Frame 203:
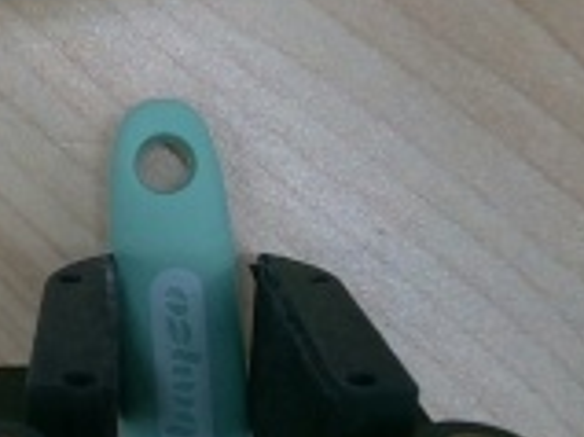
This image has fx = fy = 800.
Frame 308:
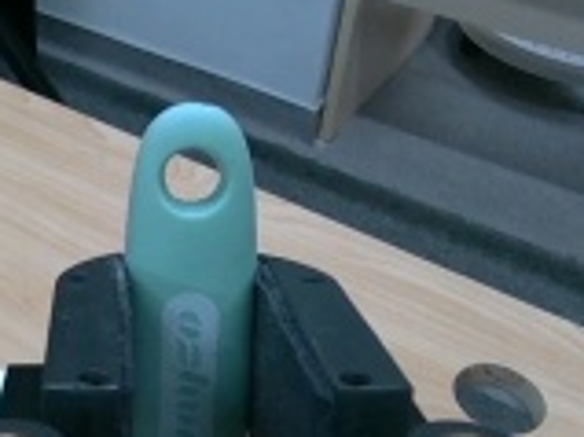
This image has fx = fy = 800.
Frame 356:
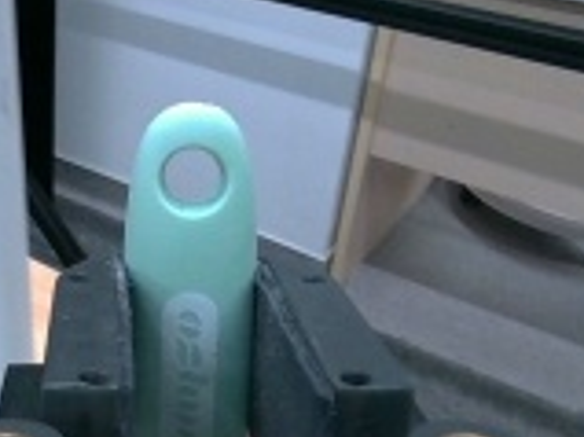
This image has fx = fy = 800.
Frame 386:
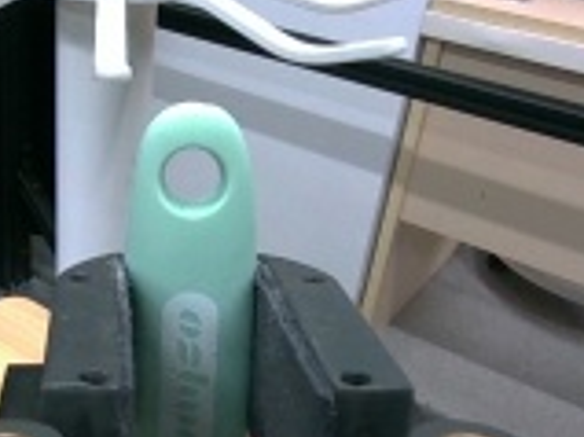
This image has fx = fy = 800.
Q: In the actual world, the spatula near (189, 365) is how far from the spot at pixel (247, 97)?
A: 157 centimeters
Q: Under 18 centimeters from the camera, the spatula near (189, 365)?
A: yes
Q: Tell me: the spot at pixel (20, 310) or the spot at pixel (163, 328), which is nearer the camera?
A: the spot at pixel (163, 328)
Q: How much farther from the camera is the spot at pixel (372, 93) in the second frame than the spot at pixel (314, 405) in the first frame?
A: 188 centimeters
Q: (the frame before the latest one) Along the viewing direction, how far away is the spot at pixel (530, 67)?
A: 145 centimeters
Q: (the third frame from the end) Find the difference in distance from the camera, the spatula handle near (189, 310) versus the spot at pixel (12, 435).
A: 3 centimeters
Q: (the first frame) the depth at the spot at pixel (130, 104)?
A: 11 centimeters
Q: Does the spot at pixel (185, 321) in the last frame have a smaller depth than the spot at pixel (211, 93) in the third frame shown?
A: yes
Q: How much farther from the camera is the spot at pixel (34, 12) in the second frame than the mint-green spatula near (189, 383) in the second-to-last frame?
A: 179 centimeters
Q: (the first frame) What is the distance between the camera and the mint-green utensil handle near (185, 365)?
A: 9 centimeters
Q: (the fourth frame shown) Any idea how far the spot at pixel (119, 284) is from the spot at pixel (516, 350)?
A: 193 centimeters
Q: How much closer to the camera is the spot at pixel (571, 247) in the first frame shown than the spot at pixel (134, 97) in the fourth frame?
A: 3 centimeters
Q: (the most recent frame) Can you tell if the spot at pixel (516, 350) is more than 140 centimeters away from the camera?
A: yes
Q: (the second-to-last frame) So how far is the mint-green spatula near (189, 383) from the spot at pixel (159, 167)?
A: 3 centimeters
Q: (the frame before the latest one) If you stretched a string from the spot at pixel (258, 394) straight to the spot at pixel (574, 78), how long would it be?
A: 142 centimeters
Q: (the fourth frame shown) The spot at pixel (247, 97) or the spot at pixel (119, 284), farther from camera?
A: the spot at pixel (247, 97)
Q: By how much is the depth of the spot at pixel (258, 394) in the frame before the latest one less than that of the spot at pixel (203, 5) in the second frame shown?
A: 158 centimeters
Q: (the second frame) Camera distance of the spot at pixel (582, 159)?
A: 188 centimeters
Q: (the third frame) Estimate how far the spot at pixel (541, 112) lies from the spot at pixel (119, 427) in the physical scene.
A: 148 centimeters
